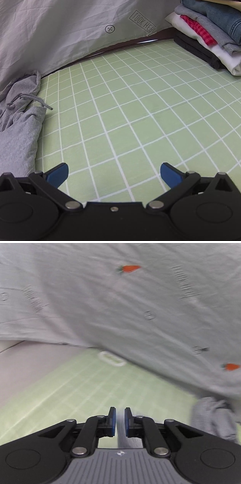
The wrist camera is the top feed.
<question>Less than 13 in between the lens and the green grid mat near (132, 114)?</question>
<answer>yep</answer>
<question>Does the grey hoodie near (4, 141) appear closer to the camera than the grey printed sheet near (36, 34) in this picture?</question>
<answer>yep</answer>
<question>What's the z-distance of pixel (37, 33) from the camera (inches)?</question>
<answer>around 12.7 in</answer>
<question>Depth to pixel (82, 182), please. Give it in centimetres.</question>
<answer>around 17.2 cm</answer>
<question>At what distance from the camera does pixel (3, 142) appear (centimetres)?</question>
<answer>around 22.2 cm</answer>
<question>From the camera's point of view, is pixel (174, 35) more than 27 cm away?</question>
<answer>yep</answer>
